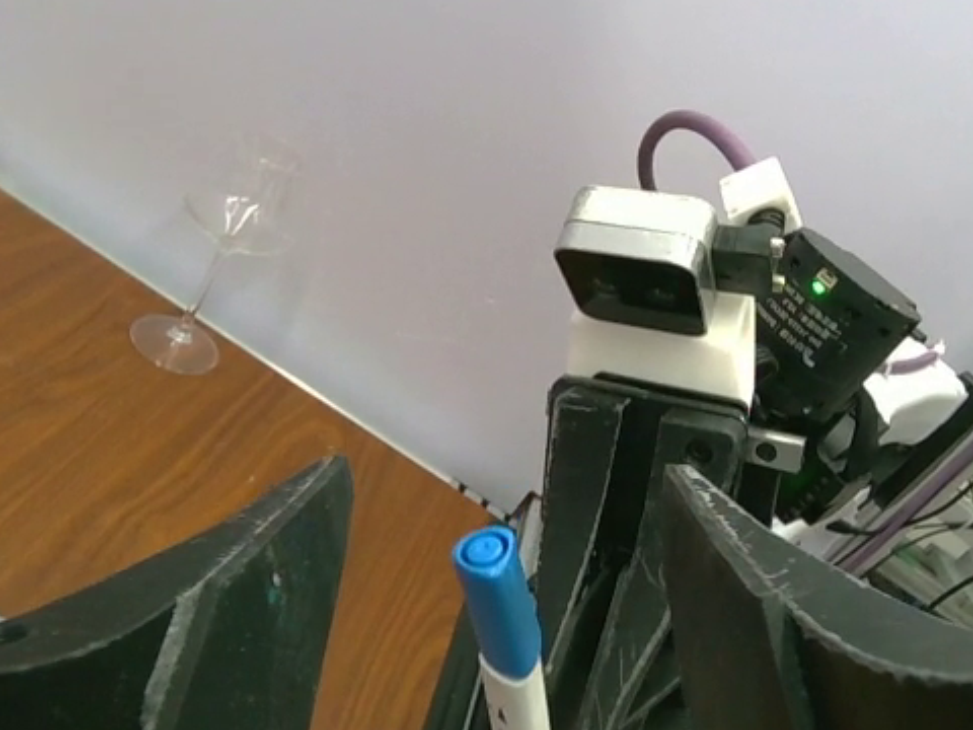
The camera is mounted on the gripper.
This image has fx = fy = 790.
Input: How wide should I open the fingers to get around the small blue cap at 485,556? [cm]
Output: 1.2 centimeters.
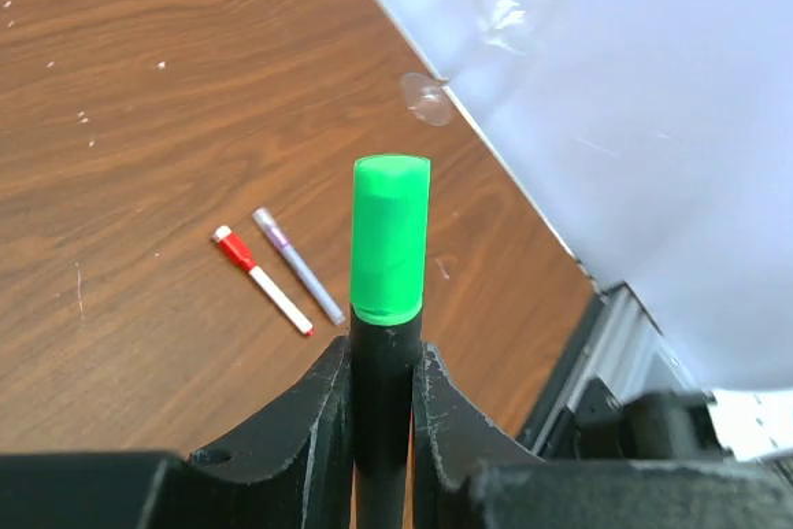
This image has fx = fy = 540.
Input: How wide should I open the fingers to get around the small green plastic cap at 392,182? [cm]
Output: 1.5 centimeters.
